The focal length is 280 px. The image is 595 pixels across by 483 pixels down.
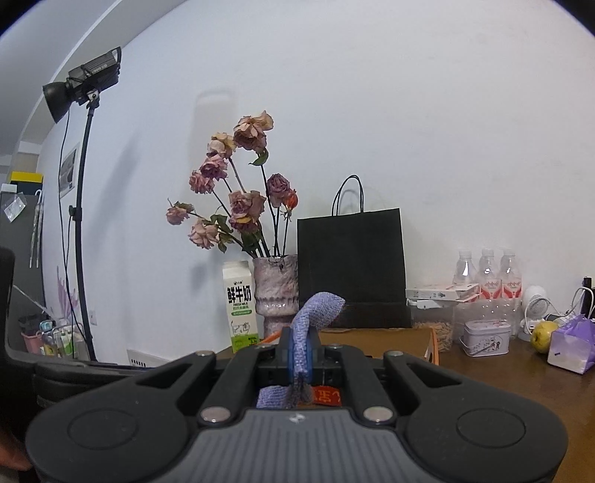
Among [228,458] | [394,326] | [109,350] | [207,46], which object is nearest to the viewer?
[228,458]

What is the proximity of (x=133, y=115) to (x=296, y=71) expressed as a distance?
3.008 feet

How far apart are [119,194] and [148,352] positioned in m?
0.772

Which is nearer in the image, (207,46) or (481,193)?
(481,193)

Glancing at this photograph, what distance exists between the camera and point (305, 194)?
76.1 cm

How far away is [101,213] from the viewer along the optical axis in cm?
118.9

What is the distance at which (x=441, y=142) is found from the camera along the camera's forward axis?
60.4 cm

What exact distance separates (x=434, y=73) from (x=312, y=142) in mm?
436

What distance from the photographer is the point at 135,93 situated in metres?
1.080

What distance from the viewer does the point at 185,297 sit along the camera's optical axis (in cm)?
96.3

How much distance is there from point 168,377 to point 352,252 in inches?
22.28

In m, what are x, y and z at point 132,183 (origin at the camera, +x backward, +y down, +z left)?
(-1.066, -0.387, 0.761)

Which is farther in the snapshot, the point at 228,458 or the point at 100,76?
the point at 100,76

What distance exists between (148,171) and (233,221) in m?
0.721

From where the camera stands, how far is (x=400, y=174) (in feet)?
2.159

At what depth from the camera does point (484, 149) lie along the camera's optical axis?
55.7 cm

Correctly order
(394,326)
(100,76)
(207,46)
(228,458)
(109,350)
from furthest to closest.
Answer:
(109,350), (207,46), (100,76), (394,326), (228,458)

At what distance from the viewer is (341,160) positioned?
28.18 inches

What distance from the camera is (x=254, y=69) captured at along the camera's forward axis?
804 millimetres

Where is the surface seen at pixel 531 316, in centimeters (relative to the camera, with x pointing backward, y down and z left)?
(-48.5, 11.9, -56.6)

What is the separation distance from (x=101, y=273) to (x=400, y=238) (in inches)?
56.28

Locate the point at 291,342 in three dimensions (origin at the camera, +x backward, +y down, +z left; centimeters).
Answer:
(-11.3, 3.1, 0.3)

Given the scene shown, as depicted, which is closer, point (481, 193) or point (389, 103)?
point (481, 193)
